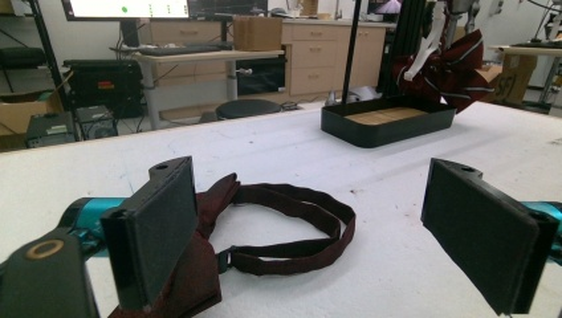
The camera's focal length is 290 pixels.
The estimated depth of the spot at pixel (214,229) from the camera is 20.8 centimetres.
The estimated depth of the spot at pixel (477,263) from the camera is 7.4 centimetres.
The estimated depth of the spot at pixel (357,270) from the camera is 17.5 centimetres.
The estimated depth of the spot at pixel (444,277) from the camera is 17.1 centimetres.
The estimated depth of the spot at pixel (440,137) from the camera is 39.5 centimetres.
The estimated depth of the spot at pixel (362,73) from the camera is 300.6 centimetres.
